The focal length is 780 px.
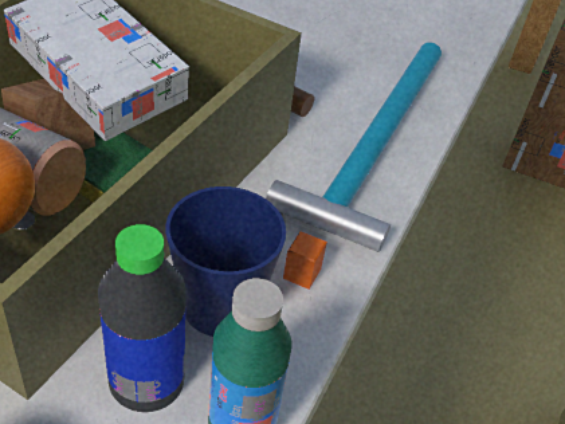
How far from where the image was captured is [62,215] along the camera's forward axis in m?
0.69

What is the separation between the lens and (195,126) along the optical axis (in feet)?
2.02

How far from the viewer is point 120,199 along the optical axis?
0.56m

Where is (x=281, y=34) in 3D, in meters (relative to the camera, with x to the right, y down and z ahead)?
(-0.003, -0.161, 0.719)

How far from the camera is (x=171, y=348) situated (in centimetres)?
52.4

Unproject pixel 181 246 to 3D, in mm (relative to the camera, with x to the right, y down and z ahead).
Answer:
(-80, 27, 611)

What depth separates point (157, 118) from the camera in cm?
80.0

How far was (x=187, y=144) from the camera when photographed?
24.16 inches

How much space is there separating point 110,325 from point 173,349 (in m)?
0.05

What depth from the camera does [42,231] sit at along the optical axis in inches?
26.66

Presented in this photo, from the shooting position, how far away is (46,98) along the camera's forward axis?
660mm
